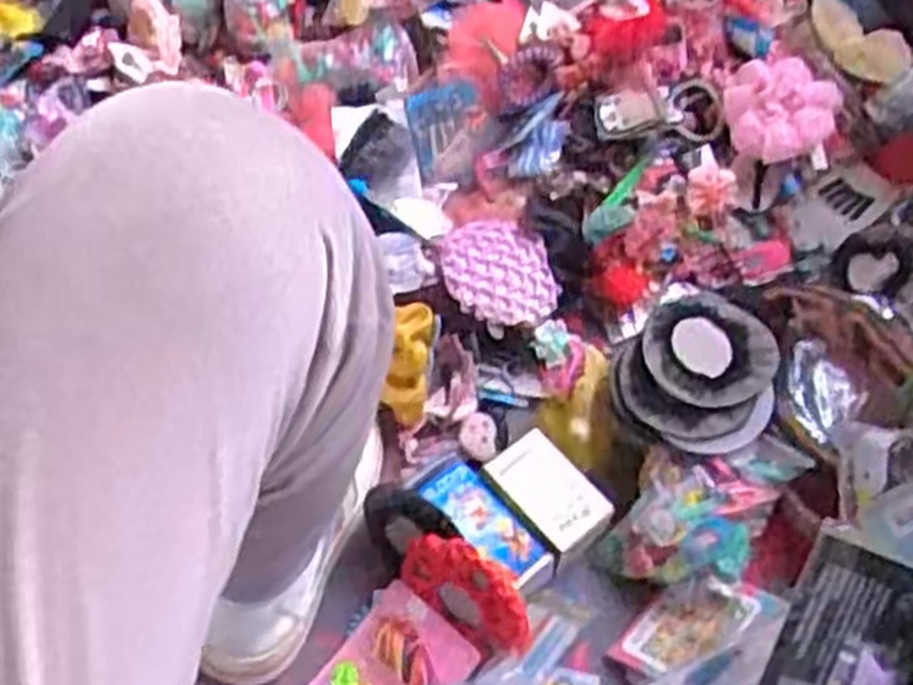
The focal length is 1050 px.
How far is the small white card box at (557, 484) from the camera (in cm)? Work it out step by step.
Edges: (505, 449), (593, 538)
Real size ≈ 8.6 cm
Size in pixels = √((593 - 505)² + (538 - 449)²) = 125 px
Depth = focal length · real size / size in pixels = 1050 · 8.6 / 125 = 72.2 cm
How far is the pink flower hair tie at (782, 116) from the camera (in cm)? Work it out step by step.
Edges: (722, 107), (842, 107)
Real size ≈ 9.8 cm
Size in pixels = 842 - 722 = 120 px
Depth = focal length · real size / size in pixels = 1050 · 9.8 / 120 = 85.8 cm
